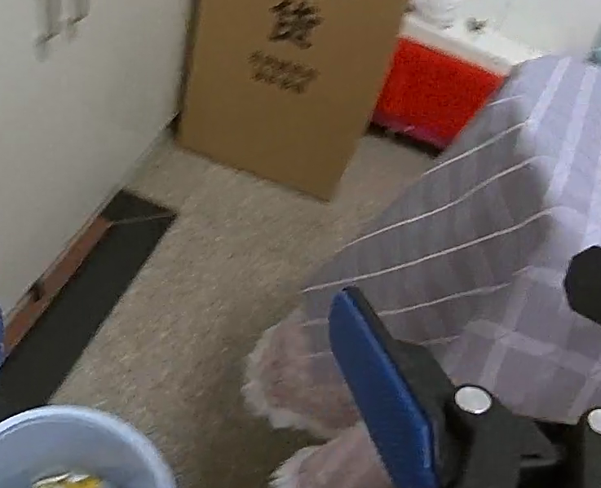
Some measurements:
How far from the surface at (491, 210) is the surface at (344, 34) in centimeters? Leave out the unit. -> 76.4
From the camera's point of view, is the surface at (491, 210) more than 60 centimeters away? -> no
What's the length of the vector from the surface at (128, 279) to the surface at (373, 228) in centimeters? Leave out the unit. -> 64.2
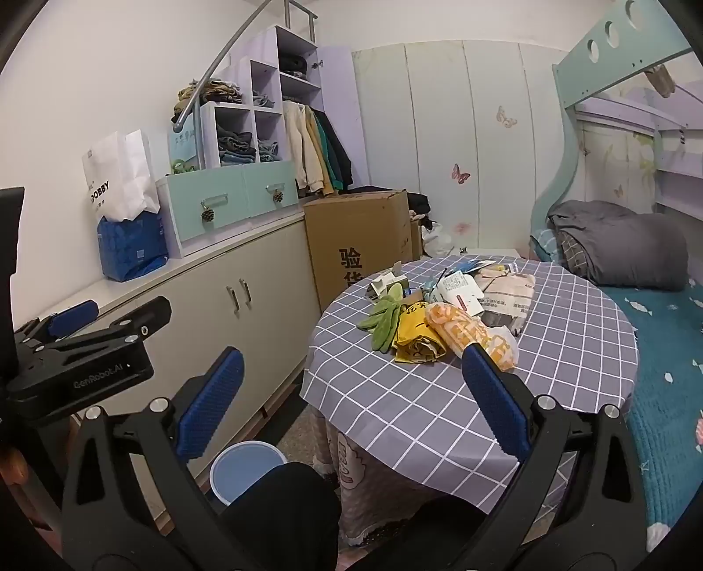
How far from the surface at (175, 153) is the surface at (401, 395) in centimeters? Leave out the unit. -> 133.1
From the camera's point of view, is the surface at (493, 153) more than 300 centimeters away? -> no
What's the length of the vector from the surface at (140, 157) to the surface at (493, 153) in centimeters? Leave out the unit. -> 184.3
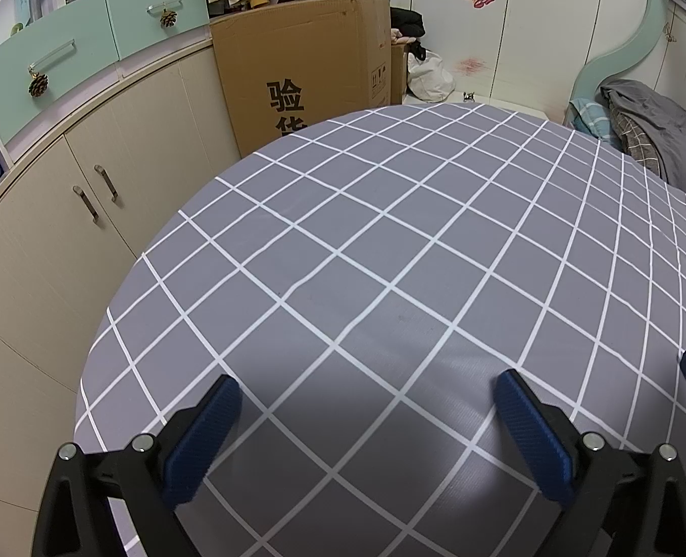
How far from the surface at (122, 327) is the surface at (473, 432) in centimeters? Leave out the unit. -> 17.4
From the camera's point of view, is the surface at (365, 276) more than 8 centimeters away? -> yes
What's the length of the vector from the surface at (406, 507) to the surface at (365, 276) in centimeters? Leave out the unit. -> 10.0
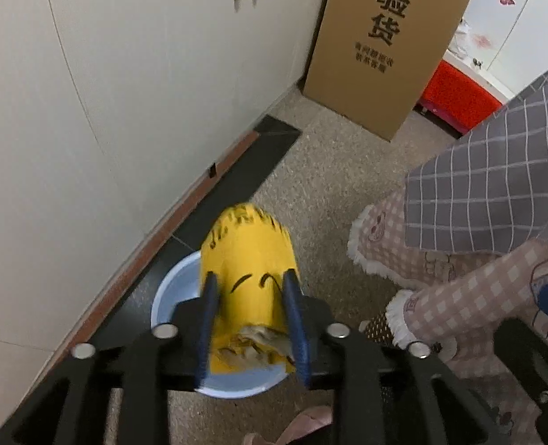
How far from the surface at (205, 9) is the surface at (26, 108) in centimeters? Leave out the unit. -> 32.8
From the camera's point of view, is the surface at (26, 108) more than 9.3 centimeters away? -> yes
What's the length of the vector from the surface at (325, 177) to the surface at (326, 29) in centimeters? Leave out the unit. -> 55.9
